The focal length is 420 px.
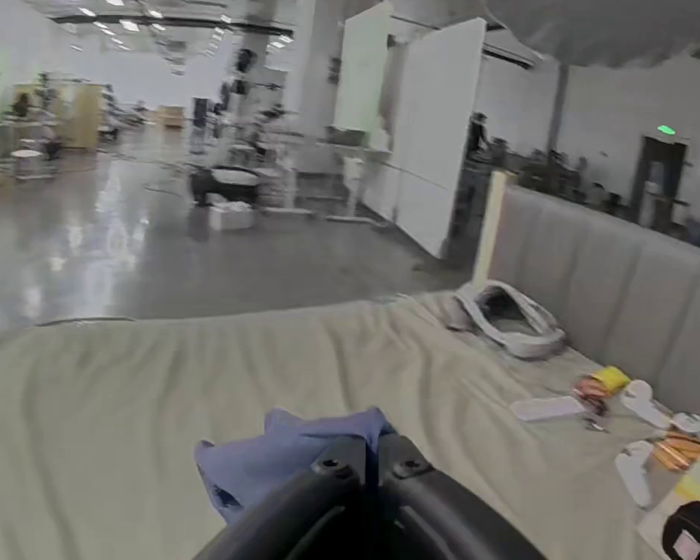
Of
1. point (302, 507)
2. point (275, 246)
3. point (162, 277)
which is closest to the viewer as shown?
point (302, 507)

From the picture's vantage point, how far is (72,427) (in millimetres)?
556

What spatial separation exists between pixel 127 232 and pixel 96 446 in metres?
2.953

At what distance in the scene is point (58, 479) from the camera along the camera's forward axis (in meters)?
0.457

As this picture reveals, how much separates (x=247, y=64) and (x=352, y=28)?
1.268 meters

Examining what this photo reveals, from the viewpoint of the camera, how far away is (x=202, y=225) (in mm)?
3407

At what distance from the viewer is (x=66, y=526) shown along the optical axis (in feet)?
1.296

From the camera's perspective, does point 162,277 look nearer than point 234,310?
No

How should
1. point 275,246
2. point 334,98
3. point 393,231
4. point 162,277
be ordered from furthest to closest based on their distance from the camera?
point 334,98 → point 393,231 → point 275,246 → point 162,277

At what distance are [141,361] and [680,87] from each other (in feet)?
28.230

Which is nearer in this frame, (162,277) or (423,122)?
(162,277)

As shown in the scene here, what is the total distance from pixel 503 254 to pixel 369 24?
3514 millimetres

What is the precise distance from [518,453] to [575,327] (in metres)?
0.462

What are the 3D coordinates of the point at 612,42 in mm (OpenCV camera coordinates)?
(776, -703, 970)

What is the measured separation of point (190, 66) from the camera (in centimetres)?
613.6

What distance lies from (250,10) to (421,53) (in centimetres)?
445.9

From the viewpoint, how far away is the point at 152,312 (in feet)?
6.438

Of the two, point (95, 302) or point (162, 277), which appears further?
point (162, 277)

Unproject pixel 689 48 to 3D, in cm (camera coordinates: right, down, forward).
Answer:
(101.2, -68.7, 86.3)

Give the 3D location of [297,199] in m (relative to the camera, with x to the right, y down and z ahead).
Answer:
(-0.573, -0.869, 4.538)

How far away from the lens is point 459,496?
77mm

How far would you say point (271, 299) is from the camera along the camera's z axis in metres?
2.261

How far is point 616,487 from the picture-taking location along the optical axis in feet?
1.792
